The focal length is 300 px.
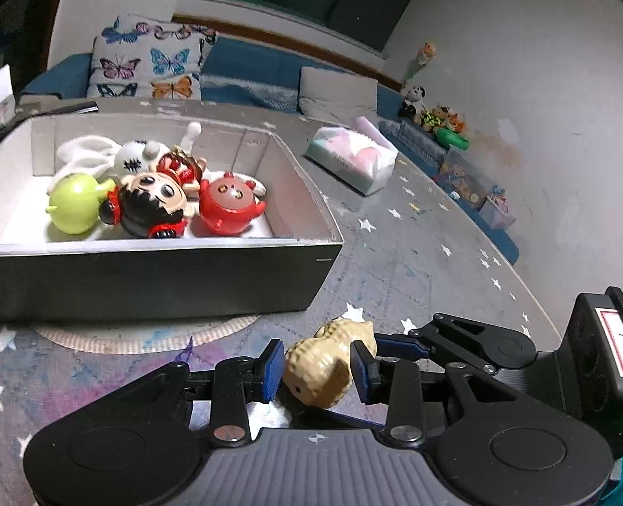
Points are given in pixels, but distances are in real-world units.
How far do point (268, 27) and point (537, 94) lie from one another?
1978 mm

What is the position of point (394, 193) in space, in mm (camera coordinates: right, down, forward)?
(137, -100, 480)

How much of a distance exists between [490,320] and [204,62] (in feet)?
5.635

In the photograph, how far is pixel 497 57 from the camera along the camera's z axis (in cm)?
155.1

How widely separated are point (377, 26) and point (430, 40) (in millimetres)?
562

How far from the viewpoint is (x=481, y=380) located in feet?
0.248

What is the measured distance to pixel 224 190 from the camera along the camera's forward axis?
22.2cm

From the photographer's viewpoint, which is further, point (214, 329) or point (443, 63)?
point (443, 63)

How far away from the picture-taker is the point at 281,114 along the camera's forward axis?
578 mm

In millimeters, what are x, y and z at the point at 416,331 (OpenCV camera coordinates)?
(73, 54, 196)

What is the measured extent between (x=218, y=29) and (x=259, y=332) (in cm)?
213.1

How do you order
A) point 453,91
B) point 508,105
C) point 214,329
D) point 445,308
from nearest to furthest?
point 214,329, point 445,308, point 508,105, point 453,91

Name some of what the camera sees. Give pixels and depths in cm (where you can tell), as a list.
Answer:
- green toy [76, 203]: 16.0 cm
- dark cardboard box [153, 281]: 14.5 cm
- black-haired doll [153, 203]: 18.1 cm
- tan peanut toy [324, 368]: 15.1 cm
- butterfly pillow [149, 65]: 106.1 cm
- clear bin [466, 179]

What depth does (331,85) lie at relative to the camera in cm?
169.3

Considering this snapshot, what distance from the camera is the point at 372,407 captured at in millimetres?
188

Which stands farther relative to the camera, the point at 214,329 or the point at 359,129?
the point at 359,129

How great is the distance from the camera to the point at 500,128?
166.5 cm

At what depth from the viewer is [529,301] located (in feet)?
1.384
